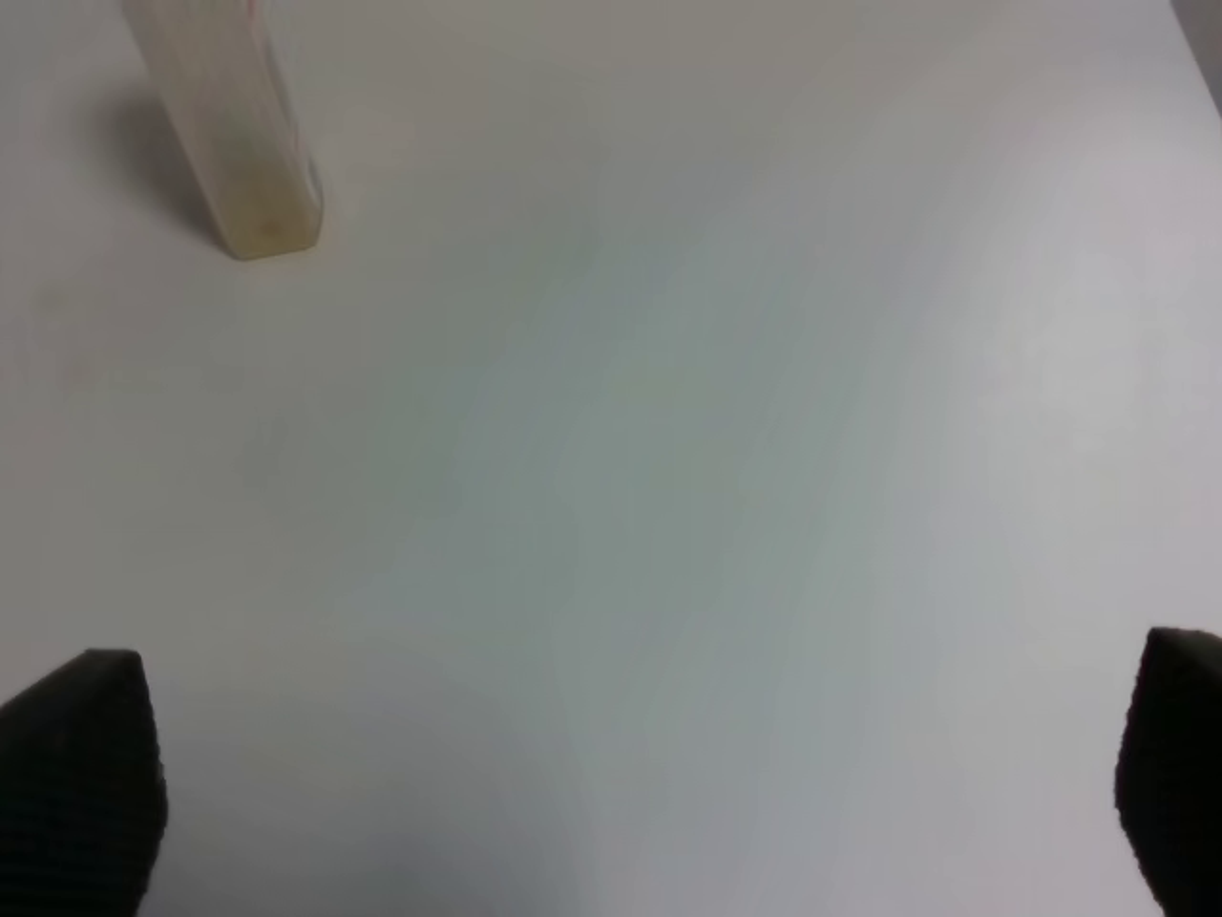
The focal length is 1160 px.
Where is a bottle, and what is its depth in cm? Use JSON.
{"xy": [226, 134], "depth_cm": 41.8}
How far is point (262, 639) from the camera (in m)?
0.38
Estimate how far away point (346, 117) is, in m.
0.53
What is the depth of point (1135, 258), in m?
0.49
